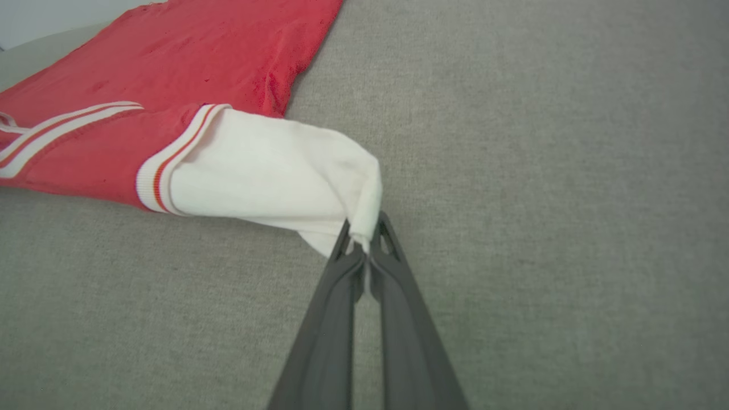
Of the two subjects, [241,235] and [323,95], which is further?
[323,95]

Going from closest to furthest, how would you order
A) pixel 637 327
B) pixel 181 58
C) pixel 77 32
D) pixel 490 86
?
pixel 637 327 → pixel 490 86 → pixel 181 58 → pixel 77 32

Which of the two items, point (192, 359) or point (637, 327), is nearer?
point (637, 327)

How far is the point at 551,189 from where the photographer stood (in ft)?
0.51

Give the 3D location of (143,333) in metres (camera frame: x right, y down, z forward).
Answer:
(-0.127, 0.076, 0.156)

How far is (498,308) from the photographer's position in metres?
0.14

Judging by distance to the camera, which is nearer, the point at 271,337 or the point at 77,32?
the point at 271,337

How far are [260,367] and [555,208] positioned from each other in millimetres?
178

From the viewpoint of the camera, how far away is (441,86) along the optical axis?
0.645 ft

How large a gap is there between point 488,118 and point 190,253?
0.678 ft

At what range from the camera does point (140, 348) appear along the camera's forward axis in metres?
0.15

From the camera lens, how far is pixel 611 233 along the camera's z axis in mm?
142

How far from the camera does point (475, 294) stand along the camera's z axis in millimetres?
140

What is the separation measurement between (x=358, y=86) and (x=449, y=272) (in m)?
0.15

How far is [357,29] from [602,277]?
254mm

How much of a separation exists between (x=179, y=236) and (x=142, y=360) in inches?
2.85

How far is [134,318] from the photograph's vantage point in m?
0.16

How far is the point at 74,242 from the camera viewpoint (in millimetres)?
187

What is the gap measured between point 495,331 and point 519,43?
0.685 feet

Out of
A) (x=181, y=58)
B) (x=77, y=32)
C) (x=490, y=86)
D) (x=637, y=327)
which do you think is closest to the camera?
(x=637, y=327)

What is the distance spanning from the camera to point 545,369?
12.3 centimetres

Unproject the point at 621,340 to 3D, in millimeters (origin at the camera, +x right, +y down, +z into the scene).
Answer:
(120, 64, 122)

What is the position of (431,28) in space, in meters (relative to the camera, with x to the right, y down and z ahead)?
(0.059, -0.146, 0.232)
